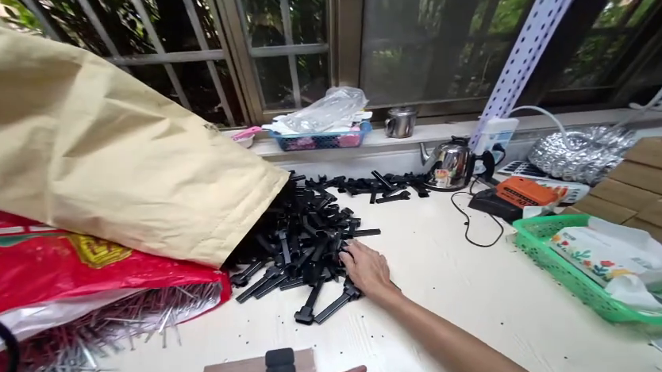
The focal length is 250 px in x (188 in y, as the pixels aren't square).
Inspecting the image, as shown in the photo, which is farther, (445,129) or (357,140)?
(445,129)

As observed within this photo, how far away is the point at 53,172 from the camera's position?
1.356 feet

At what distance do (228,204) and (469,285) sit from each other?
18.95 inches

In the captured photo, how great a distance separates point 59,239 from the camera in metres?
0.434

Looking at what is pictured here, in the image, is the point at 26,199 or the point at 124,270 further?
the point at 26,199

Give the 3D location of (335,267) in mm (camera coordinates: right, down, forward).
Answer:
(8, 209, 455)

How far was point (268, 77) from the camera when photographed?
0.835 meters

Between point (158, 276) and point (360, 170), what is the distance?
657 millimetres

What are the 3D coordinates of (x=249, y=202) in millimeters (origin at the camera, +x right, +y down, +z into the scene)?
(-156, 46, 470)

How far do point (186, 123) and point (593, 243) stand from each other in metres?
0.814

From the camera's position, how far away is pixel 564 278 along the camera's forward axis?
0.439 m

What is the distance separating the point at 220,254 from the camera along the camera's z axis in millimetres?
404

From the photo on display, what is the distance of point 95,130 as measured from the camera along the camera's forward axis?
1.376 ft

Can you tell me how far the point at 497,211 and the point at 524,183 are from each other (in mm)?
102

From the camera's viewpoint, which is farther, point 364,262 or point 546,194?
point 546,194

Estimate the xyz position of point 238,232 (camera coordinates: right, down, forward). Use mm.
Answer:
(-165, 111, 428)

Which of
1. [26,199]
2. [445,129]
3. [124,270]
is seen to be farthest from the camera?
[445,129]

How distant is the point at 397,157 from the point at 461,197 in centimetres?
25.2

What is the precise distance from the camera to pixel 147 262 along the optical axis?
415 millimetres

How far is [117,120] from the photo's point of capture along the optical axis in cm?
43.6

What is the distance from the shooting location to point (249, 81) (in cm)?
79.3

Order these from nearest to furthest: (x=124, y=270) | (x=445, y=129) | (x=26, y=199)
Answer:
(x=124, y=270) → (x=26, y=199) → (x=445, y=129)

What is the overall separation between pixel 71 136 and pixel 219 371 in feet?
1.756
